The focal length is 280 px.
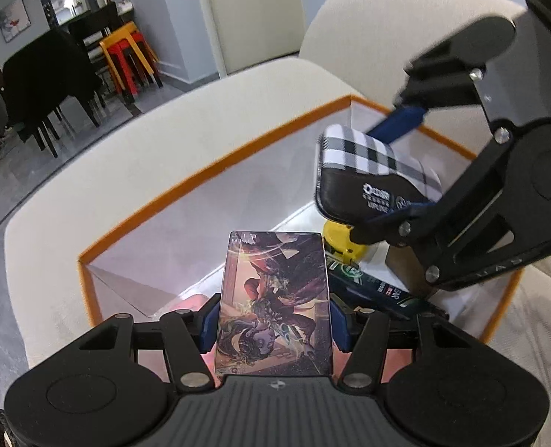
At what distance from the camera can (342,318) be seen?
106 millimetres

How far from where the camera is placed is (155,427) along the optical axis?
0.043 m

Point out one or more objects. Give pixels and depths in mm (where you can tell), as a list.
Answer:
- illustrated card box (273, 305): 128 mm
- orange-rimmed box (219, 193)

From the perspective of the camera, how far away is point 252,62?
172.2 centimetres

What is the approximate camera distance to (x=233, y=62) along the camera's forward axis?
5.375 ft

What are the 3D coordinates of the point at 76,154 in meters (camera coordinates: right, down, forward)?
(-1.342, -0.482, 1.484)

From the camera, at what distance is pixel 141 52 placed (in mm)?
1574

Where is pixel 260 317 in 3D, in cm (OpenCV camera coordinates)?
(-0.7, 4.4, 12.5)

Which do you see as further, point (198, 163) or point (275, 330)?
point (198, 163)

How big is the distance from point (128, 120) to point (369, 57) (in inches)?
67.79

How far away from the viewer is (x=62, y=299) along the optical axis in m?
0.259

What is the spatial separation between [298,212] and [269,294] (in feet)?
0.623

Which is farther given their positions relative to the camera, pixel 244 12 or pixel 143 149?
pixel 244 12

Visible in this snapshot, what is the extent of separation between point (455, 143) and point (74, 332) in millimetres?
449

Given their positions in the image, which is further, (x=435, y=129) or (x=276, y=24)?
(x=276, y=24)

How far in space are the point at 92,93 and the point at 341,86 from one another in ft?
5.959

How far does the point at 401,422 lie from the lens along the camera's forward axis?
0.139 feet

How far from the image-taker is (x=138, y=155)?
0.346 meters
